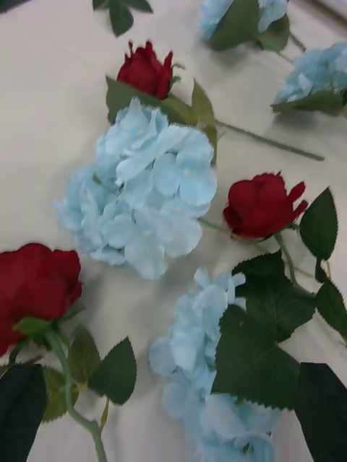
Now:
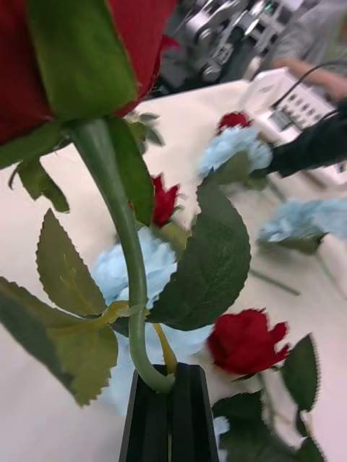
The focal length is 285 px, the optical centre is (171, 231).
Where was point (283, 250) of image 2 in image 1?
[304, 113]
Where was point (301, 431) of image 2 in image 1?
[319, 279]
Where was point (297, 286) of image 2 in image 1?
[321, 151]
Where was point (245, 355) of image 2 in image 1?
[260, 217]
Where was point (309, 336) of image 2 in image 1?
[328, 189]
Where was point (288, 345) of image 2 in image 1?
[304, 201]
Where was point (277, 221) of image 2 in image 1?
[296, 78]
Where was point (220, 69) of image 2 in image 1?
out of view
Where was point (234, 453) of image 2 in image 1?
[255, 301]
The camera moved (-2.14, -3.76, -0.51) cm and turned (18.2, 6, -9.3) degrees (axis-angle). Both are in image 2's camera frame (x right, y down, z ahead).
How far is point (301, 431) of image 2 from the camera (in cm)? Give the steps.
Same point in image 1: (319, 279)
Lens distortion: too large to triangulate
Estimated depth ≈ 28.2 cm
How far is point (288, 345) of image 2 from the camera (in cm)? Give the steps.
Same point in image 1: (304, 201)
Lens distortion: small
With the camera's turn undone = (304, 201) rotated by (-18.2, -6, 9.3) degrees = (268, 311)
Disparity in y = 311 - 345 = -34 px
Pixels from centre = 311 - 231 = 80 px
Depth = (focal length · move down - pixels from centre · move ahead) / disparity = (285 · (-3.76) - 80 · (-0.51)) / (-34) = (-1071.6 - (-40.8)) / (-34) = -1030.8 / (-34) = 30.3 cm
